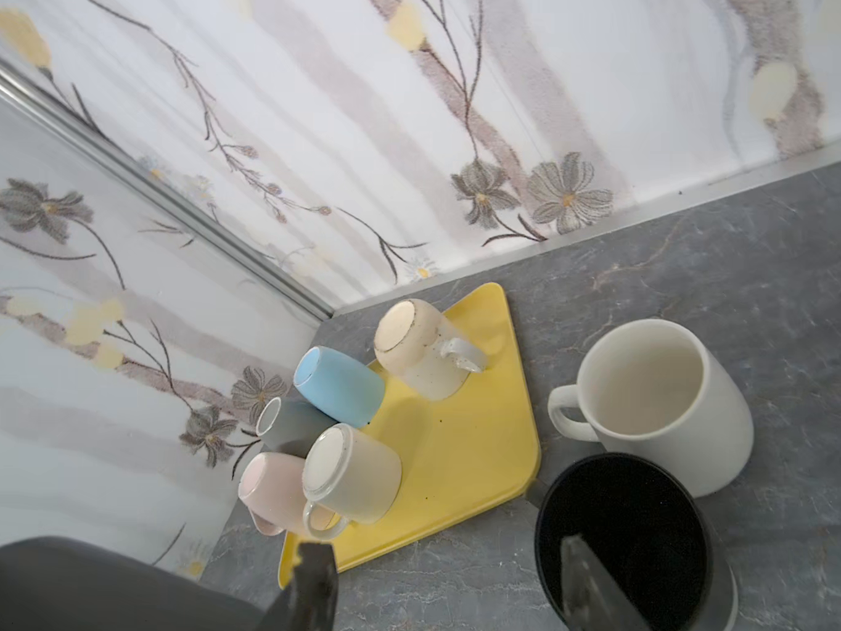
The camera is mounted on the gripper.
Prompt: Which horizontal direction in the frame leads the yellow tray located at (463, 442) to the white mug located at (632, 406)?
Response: right

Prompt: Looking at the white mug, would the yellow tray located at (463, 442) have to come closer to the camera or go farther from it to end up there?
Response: closer

